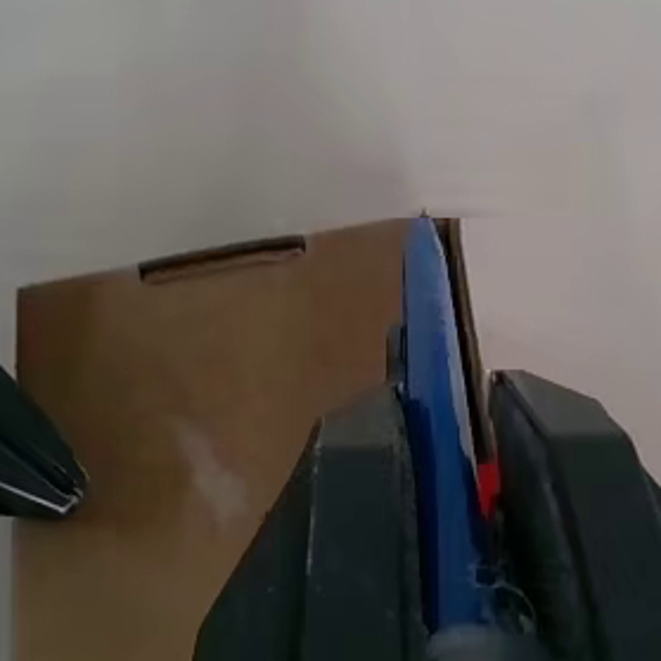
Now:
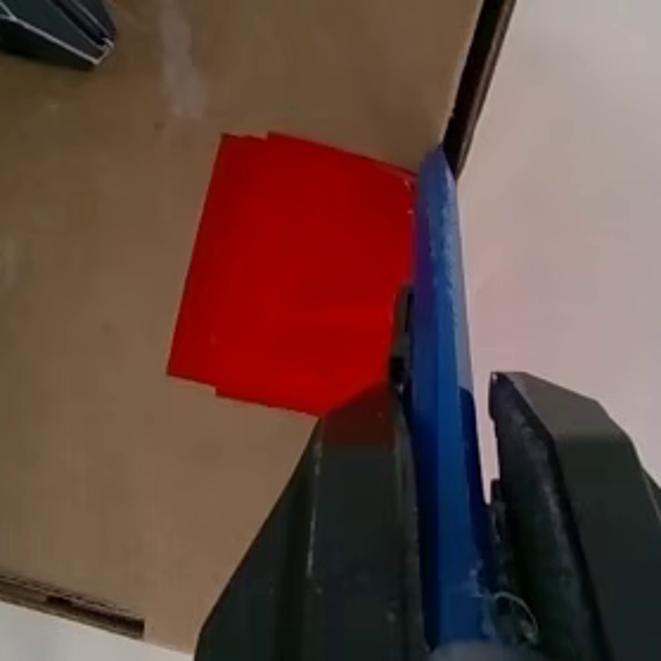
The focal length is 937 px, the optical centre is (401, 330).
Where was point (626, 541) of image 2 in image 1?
on the gripper
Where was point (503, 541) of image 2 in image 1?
on the gripper
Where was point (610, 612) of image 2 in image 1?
on the gripper
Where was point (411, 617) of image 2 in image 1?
on the gripper
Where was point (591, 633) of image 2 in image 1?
on the gripper
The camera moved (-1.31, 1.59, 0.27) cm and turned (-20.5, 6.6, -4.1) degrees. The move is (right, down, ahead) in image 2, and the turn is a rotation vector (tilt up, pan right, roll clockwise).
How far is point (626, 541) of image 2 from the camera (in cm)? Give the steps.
Same point in image 1: it moves with the camera, so can't triangulate
Depth by eye ~ 6.6 cm
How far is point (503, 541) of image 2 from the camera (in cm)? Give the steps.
Same point in image 1: it moves with the camera, so can't triangulate
Depth by eye ~ 7.6 cm
